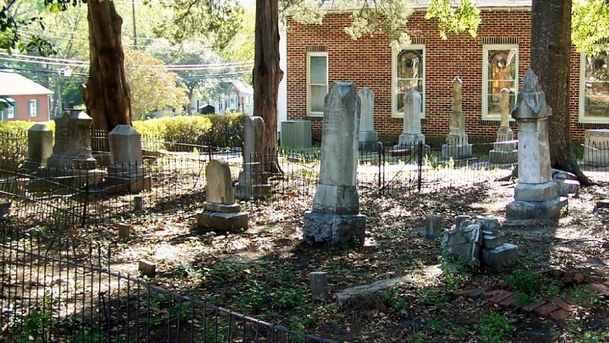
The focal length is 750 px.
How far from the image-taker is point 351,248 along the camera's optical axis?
10.0 meters

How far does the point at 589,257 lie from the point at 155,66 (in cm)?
3590

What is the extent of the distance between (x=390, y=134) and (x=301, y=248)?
16.5 meters

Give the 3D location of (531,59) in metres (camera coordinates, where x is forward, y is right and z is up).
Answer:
(15.04, 4.56, 2.25)

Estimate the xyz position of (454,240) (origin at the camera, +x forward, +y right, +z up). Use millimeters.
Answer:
(8646, 1733, -794)

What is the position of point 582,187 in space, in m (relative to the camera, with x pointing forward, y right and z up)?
(14.94, 5.55, -0.31)

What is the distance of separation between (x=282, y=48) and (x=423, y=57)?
5.29 metres

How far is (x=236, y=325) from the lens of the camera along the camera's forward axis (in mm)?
6761

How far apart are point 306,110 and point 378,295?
20708 millimetres

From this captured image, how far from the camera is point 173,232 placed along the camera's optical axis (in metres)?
11.5

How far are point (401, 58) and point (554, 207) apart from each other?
14866 mm

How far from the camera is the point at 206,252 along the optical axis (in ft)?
33.2

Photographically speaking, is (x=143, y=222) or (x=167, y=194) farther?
(x=167, y=194)

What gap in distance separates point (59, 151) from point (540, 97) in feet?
34.0

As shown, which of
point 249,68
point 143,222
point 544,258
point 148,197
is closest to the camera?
point 544,258

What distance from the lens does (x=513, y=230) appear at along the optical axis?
437 inches

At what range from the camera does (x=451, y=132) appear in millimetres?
22683

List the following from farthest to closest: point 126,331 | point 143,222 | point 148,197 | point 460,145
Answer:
1. point 460,145
2. point 148,197
3. point 143,222
4. point 126,331

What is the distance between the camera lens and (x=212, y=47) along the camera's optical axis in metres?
21.7

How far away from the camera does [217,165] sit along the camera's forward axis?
38.2 feet

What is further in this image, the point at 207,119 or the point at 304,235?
the point at 207,119

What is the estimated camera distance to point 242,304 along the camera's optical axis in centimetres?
739
